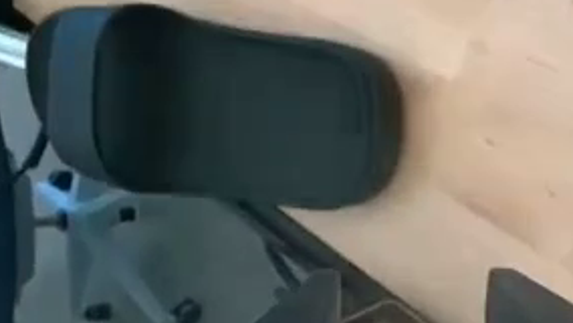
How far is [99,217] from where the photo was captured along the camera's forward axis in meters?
1.743

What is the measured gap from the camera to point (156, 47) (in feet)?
1.166

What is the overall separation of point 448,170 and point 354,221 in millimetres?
60

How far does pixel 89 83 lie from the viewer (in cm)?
34.7

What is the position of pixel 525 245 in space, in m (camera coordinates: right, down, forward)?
(0.103, 0.036, 0.270)

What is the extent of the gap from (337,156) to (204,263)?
1.378 m

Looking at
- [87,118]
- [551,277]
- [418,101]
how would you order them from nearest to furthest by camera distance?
[551,277], [418,101], [87,118]

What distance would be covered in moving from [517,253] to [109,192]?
1.555 meters

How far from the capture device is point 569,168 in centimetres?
25.7

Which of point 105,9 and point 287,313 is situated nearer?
point 287,313

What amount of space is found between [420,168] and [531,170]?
0.178ft

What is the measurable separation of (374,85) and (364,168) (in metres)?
0.038

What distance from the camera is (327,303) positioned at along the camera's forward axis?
0.299 feet

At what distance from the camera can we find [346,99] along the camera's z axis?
0.300 metres

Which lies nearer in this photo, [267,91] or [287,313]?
[287,313]

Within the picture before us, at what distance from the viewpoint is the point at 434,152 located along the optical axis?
29.9 cm

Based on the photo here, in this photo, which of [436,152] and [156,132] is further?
[156,132]

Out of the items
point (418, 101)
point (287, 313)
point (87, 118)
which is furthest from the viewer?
point (87, 118)

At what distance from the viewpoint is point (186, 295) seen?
1.688 meters

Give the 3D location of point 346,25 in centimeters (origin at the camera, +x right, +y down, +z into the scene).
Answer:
(3.1, -6.8, 33.0)

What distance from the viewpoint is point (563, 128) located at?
10.20 inches

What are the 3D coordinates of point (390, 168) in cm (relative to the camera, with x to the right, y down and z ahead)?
(4.9, 0.3, 30.3)

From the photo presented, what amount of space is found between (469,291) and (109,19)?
220 mm
